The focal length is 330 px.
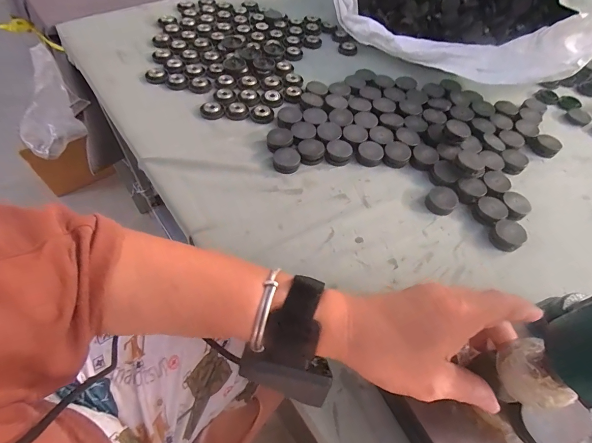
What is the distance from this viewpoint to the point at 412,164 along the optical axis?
0.416 meters

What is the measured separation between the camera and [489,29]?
582 mm

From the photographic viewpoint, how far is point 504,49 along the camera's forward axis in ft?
1.652

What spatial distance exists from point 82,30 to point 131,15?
0.093 metres

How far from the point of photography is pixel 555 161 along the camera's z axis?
44.9cm

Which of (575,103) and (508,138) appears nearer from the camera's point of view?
(508,138)

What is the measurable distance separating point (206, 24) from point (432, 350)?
620 mm

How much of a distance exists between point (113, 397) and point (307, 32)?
0.619 meters

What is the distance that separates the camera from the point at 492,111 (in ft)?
1.577

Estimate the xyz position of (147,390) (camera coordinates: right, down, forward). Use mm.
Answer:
(-160, 183, 353)

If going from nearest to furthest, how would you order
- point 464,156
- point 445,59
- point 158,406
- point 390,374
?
point 390,374, point 158,406, point 464,156, point 445,59

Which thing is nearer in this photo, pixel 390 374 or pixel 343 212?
pixel 390 374

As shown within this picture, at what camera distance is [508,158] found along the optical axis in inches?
16.73

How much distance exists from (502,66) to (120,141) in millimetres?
809

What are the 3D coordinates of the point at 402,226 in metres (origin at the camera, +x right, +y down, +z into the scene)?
(0.119, 0.006, 0.368)

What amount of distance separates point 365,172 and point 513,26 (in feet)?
1.462

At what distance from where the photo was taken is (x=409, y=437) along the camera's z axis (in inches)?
10.02

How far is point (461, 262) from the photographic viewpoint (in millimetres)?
344

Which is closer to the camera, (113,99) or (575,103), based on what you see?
(113,99)

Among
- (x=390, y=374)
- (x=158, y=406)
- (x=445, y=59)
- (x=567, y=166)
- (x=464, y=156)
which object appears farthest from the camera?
(x=445, y=59)

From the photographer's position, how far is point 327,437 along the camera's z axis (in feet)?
0.831

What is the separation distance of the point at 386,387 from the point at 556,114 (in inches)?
20.88

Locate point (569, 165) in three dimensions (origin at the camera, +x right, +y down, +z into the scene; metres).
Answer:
(0.372, -0.076, 0.445)
